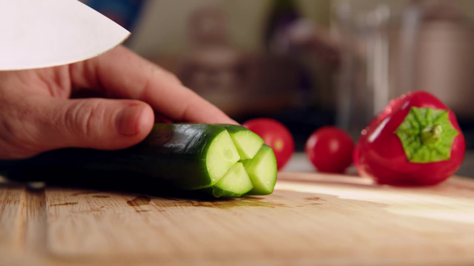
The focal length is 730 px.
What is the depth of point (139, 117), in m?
0.32
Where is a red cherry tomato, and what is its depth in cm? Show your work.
Location: (274, 137)
Edges: (255, 118), (291, 156)
Size in the image = sqrt((291 - 255)^2 + (156 - 118)^2) = 52 px
Physical size: about 3.4 cm
Depth = focal length * physical size / size in the image = 730 * 3.4 / 52 = 47.7 cm
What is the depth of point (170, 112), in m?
0.39
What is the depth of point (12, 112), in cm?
34.9
